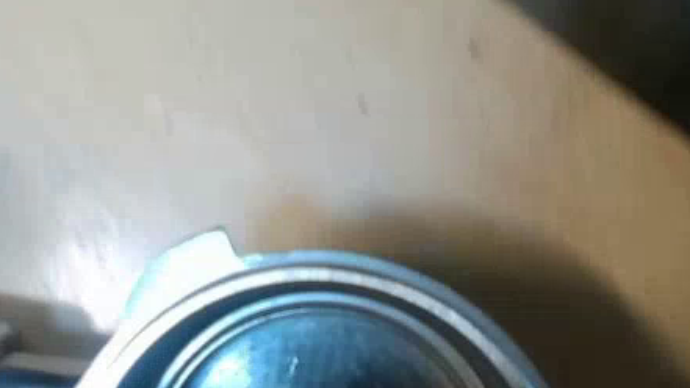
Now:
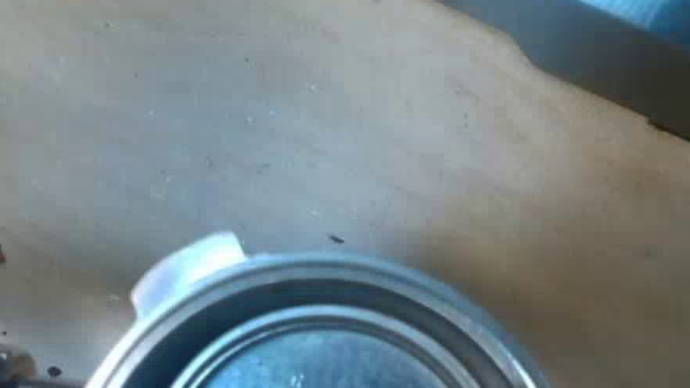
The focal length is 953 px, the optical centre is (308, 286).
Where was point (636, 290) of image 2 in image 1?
out of view
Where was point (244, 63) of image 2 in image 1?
[407, 244]
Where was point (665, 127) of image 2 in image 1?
out of view
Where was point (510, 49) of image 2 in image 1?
out of view
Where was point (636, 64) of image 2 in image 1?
out of view
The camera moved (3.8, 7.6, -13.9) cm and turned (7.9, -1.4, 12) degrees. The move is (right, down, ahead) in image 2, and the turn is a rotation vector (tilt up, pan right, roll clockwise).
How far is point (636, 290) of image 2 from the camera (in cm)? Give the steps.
Same point in image 1: out of view, so can't triangulate
Depth by eye ≈ 26.8 cm
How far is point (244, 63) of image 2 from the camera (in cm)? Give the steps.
Same point in image 1: (407, 244)
Lens distortion: small
Corrected for the turn = (407, 244) rotated by (-7.9, 1.4, -12) degrees = (433, 353)
Disparity in y = 353 - 63 = 290 px
Pixels from centre = 353 - 286 = 67 px
Depth = (focal length * move down - pixels from centre * move ahead) / disparity = (953 * 7.6 - 67 * (-13.9)) / 290 = (7242.8 - (-931.3)) / 290 = 8174.1 / 290 = 28.2 cm
